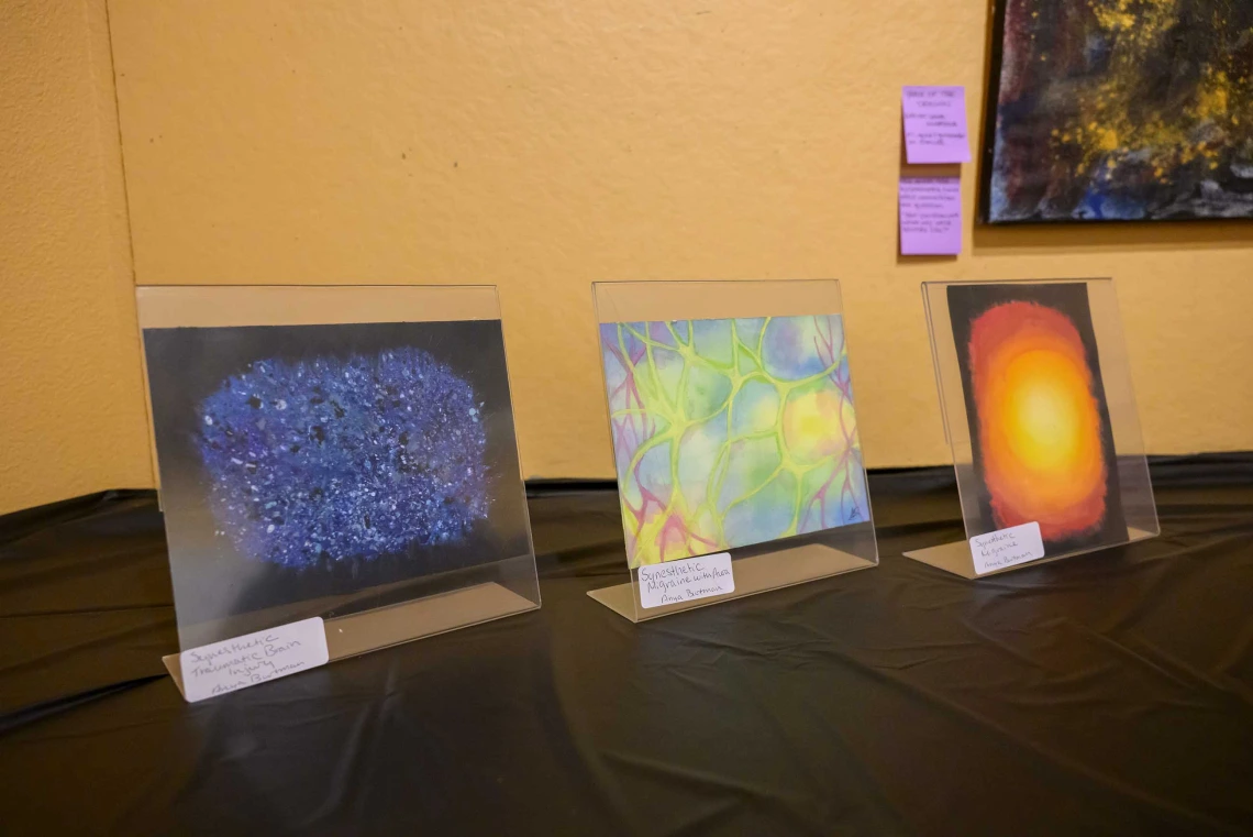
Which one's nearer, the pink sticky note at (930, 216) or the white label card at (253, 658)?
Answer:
The white label card is nearer the lens.
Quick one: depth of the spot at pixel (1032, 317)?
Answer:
Its depth is about 28.5 inches.
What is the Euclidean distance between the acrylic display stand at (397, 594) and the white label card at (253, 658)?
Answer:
3.8 inches
